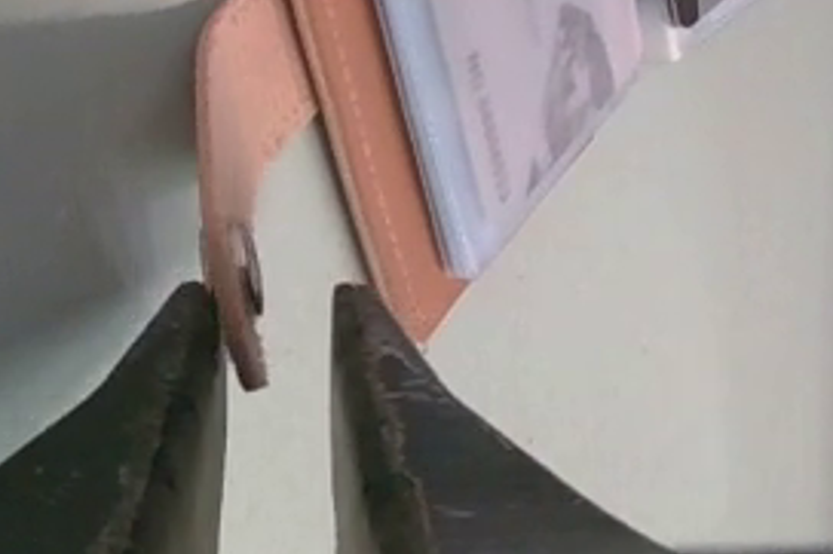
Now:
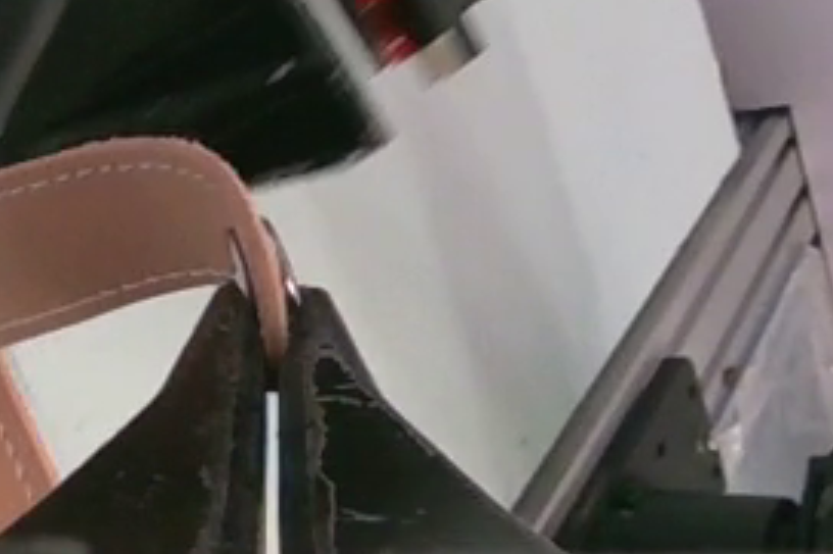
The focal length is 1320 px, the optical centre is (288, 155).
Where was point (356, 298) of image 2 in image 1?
[818, 304]
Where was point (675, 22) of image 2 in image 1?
out of view
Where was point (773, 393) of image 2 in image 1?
out of view
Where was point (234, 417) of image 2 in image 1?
on the gripper
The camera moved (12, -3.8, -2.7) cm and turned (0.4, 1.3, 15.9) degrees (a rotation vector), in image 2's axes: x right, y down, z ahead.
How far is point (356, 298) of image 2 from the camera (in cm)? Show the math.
Match in image 1: (818, 304)
Lens distortion: small
With the camera's turn undone = (818, 304) rotated by (-0.4, -1.3, -15.9) degrees = (806, 166)
Shift in x = 806 - 356 = 450 px
Pixels from centre = 806 - 288 = 518 px
Depth = (focal length * move right - pixels from centre * move ahead) / shift = (1320 * 12 - 518 * (-2.7)) / 450 = (15840 - (-1398.6)) / 450 = 17238.6 / 450 = 38.3 cm
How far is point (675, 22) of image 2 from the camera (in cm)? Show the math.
Match in image 1: out of view, so can't triangulate
Depth ≈ 59.6 cm
